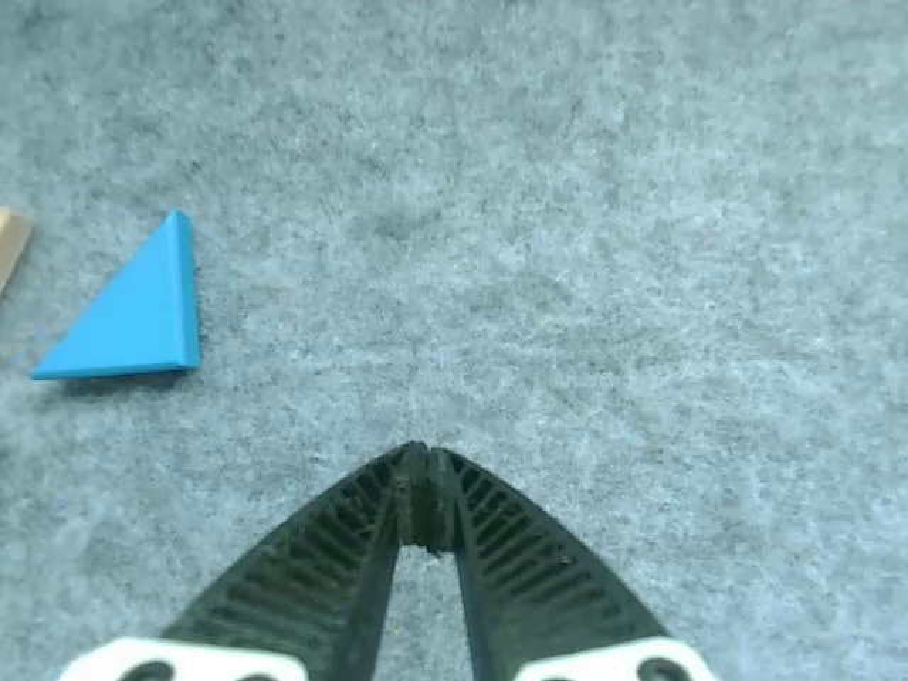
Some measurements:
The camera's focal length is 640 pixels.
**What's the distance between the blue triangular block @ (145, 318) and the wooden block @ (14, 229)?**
38 millimetres

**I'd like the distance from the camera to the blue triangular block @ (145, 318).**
138 millimetres

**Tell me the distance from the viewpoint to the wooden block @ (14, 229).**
143 millimetres

